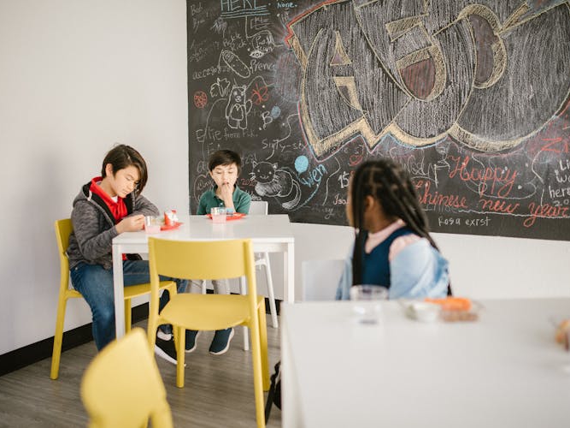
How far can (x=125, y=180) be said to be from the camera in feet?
8.36

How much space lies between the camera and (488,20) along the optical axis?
9.12 ft

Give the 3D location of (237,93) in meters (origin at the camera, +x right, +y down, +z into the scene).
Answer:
(-0.37, -0.92, 3.68)

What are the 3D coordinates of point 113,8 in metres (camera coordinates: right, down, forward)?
(-1.16, -1.38, 3.22)

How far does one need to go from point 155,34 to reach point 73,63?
0.88 m

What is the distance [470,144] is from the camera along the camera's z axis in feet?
9.50

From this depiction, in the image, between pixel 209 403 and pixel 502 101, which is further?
pixel 502 101

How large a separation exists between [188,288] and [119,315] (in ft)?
2.52

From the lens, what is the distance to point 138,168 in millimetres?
2571

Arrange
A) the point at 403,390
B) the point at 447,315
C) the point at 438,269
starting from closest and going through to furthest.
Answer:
the point at 403,390, the point at 447,315, the point at 438,269

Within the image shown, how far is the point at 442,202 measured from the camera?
3.04 m

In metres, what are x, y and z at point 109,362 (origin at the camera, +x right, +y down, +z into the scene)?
(-0.31, 0.26, 0.85)

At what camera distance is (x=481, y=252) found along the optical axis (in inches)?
117

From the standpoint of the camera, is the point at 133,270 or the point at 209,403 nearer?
the point at 209,403

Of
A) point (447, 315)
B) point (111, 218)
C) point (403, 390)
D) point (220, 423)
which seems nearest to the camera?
point (403, 390)

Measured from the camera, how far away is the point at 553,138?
2.67 meters

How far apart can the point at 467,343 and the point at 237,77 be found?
2984mm

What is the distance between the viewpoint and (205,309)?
7.08 feet

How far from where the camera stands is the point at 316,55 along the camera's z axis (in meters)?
3.34

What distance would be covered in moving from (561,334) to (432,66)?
220cm

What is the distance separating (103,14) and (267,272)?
201 cm

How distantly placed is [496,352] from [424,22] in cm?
242

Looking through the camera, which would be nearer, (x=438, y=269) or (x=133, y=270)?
(x=438, y=269)
